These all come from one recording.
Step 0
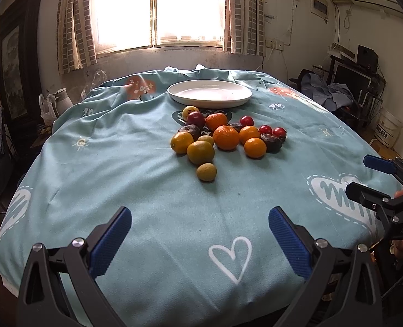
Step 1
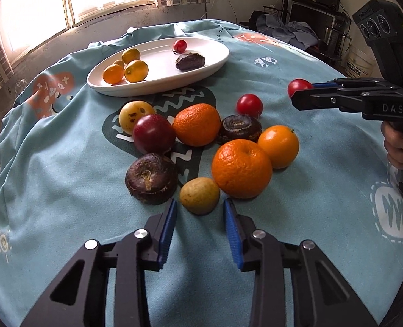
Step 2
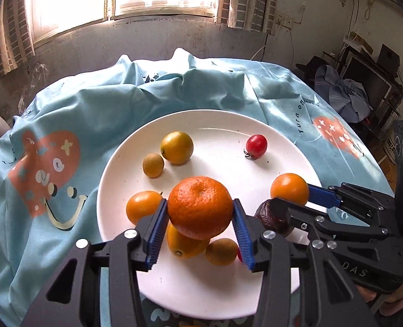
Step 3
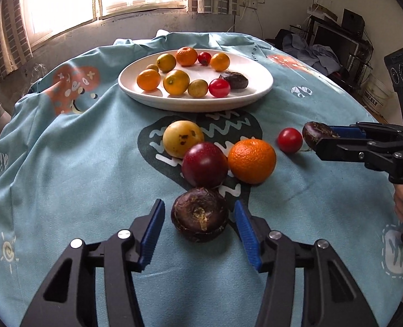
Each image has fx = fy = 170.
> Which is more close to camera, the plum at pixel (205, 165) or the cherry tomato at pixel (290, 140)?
The plum.
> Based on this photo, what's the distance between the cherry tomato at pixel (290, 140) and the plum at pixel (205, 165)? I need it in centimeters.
Approx. 10.6 centimetres.
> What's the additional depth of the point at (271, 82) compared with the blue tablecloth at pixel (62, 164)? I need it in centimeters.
Approx. 7.1 centimetres.
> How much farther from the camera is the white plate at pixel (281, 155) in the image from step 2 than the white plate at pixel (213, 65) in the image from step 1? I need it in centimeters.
3.1 centimetres.
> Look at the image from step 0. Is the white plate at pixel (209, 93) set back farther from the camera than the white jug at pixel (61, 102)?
No.
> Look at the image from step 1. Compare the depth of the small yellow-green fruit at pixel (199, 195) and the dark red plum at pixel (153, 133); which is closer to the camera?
The small yellow-green fruit.
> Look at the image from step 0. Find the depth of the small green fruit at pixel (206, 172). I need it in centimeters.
Approx. 23.1 centimetres.
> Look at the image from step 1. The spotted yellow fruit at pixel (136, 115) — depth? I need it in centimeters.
Approx. 15.1 centimetres.
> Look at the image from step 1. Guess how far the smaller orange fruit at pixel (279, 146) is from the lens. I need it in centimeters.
Approx. 12.7 centimetres.
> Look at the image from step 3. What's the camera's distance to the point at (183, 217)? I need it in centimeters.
Approx. 11.5 centimetres.
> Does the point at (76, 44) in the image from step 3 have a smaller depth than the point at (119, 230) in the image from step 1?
No.
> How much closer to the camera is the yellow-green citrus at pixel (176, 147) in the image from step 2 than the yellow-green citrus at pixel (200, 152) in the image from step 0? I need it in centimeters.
6.0 centimetres.
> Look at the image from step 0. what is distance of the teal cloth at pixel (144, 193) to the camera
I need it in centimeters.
Approx. 21.6 centimetres.
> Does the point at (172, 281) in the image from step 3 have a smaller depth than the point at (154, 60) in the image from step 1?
Yes.
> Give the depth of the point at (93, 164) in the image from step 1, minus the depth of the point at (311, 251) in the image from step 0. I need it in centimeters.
8.8 centimetres.
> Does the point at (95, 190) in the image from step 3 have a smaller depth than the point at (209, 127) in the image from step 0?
Yes.
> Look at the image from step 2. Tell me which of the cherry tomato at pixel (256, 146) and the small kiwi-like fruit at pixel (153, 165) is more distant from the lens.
The cherry tomato.
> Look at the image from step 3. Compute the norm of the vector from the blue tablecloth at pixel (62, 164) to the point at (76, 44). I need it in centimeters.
Approx. 102.0 centimetres.
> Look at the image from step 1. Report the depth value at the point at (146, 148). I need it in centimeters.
Approx. 13.8 centimetres.
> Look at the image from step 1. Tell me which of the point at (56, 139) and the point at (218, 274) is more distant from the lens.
The point at (56, 139).
